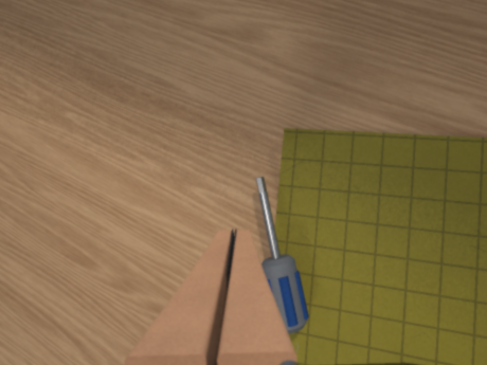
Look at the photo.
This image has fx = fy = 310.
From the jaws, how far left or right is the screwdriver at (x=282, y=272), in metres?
0.026 metres right
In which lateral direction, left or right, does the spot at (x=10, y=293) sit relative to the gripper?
left
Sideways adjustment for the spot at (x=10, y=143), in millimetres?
205 millimetres left
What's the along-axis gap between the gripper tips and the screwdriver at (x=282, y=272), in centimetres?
about 2.0 centimetres
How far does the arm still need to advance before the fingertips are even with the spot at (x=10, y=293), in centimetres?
about 8.8 centimetres
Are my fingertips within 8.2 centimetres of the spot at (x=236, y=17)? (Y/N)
N
